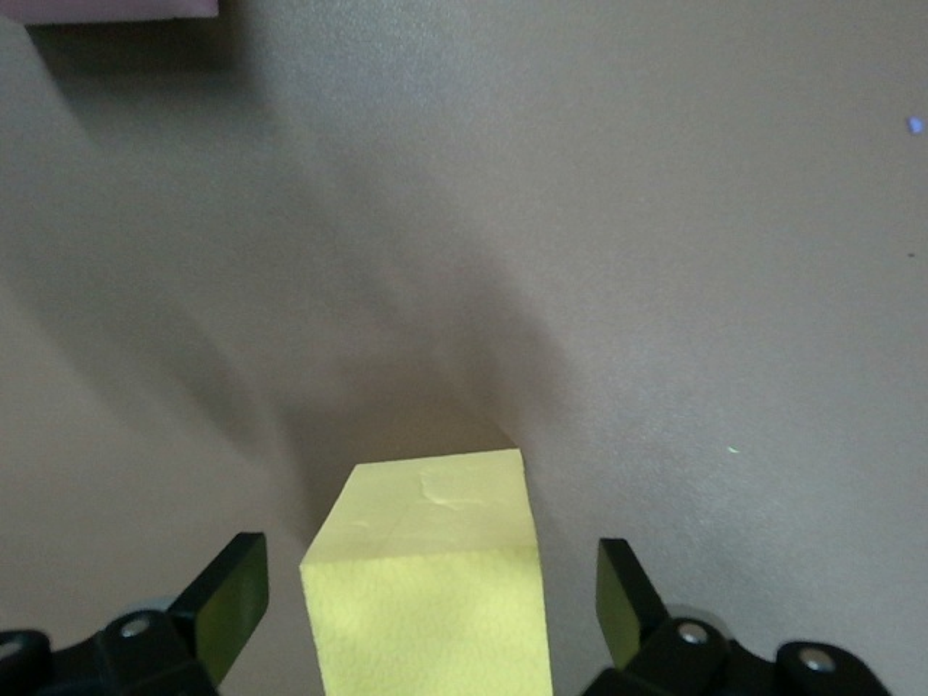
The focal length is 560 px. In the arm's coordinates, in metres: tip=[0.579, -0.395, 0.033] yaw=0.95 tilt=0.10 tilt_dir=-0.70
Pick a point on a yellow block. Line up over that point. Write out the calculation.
Yellow block: at (421, 569)
Spot straight below the gripper: (433, 566)
Error right in the image: about -0.001 m
Error up in the image: about 0.018 m
Image right, in the arm's axes = (cos(yaw), sin(yaw)) = (cos(0.95), sin(0.95)) = (0.582, 0.813)
Image up, in the arm's axes = (-sin(yaw), cos(yaw)) = (-0.813, 0.582)
Move = error right * image right + error up * image up = -0.001 * (0.582, 0.813) + 0.018 * (-0.813, 0.582) = (-0.015, 0.010) m
Target = tip + move = (0.579, -0.395) + (-0.015, 0.010) = (0.564, -0.385) m
Distance to move = sqrt((-0.015)^2 + 0.010^2) = 0.018 m
Lined up to begin with (within 0.02 m)? 0.018 < 0.02, so yes
